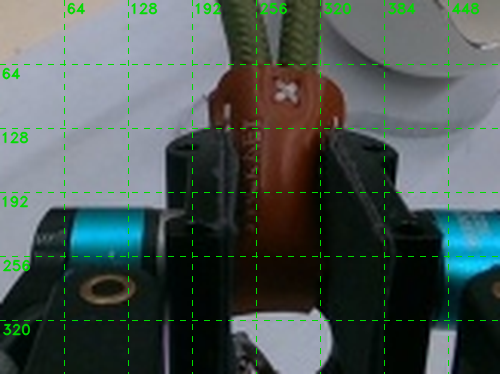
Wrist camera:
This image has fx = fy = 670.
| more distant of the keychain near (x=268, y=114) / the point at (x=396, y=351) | keychain near (x=268, y=114) |
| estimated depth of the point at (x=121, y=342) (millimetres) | 63 |
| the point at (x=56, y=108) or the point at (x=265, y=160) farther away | point at (x=56, y=108) |
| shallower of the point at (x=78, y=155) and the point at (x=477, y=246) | point at (x=477, y=246) |
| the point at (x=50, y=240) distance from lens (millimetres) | 83 |
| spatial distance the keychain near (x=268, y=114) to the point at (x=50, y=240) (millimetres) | 40 |
